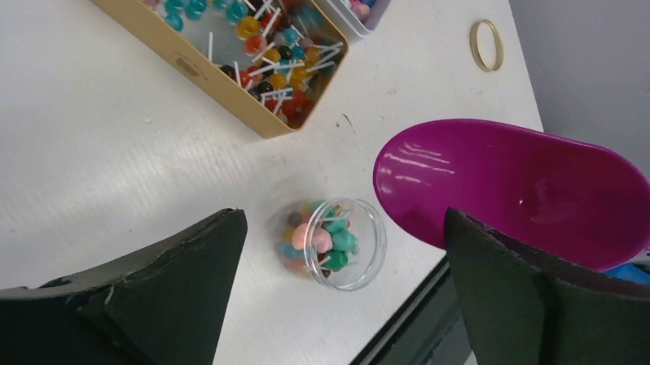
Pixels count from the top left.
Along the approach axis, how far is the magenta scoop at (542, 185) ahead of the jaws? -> 0.017 meters
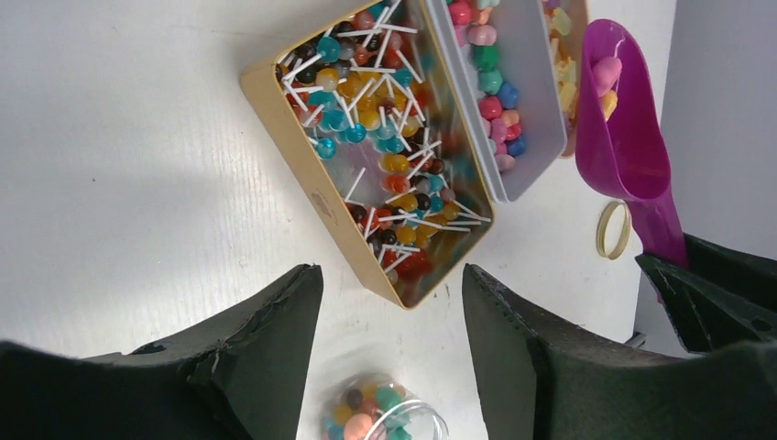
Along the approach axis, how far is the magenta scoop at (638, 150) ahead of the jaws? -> 0.127 meters
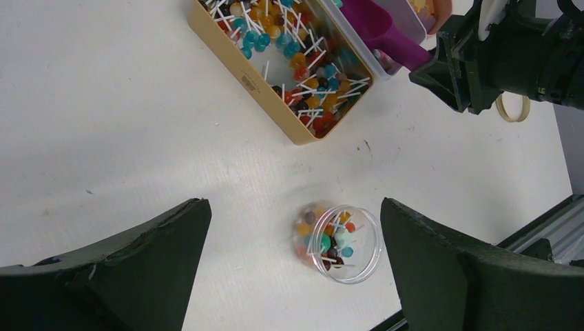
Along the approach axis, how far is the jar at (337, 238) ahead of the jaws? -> 0.077 meters
